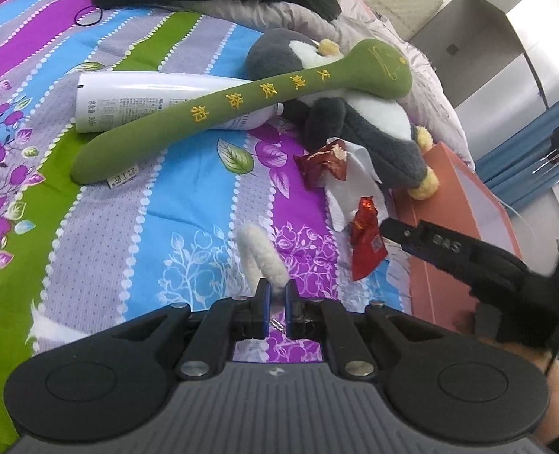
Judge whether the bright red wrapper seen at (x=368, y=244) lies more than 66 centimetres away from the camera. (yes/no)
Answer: No
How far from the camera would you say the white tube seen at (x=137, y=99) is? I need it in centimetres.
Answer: 20.8 centimetres
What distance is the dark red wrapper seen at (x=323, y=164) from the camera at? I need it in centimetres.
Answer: 31.4 centimetres
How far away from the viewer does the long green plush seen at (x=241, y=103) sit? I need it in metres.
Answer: 0.244 metres
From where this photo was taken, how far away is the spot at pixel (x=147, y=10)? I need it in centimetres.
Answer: 32.5 centimetres
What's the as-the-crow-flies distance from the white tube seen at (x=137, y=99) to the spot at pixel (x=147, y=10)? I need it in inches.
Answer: 11.6 inches
